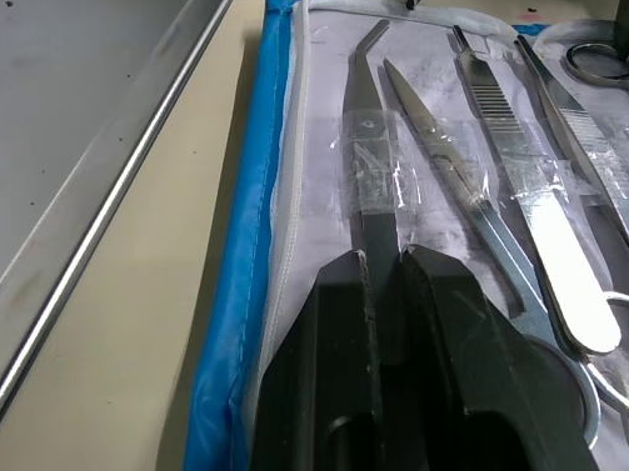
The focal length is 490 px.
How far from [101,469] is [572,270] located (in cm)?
9.9

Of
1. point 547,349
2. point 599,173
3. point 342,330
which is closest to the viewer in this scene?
point 342,330

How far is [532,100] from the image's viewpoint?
143 mm

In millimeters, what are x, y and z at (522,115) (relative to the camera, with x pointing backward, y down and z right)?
(-138, -35, 60)

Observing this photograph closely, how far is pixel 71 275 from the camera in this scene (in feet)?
0.373

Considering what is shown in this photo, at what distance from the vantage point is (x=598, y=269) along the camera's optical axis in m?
0.108

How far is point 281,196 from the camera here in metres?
0.114

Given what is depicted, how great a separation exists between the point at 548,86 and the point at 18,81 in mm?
175

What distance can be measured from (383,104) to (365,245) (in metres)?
0.049

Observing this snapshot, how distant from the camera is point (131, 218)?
12.6 cm

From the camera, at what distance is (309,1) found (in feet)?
0.539

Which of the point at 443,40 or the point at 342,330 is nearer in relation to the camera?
the point at 342,330

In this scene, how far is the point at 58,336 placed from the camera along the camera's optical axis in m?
0.107

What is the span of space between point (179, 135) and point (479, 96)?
8.9 cm

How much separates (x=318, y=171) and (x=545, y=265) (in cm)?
5.6

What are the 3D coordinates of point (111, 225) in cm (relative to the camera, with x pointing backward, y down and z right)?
(-12.4, -0.3, -5.0)

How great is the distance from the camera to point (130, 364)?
0.102 metres

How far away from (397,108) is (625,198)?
0.063m

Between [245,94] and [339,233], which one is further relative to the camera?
[245,94]

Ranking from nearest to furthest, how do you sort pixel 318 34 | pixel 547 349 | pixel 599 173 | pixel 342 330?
pixel 342 330
pixel 547 349
pixel 599 173
pixel 318 34

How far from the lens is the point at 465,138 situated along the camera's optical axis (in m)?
0.130

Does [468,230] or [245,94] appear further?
[245,94]

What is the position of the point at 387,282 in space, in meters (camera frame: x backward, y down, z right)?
(-0.100, 0.010, 0.015)
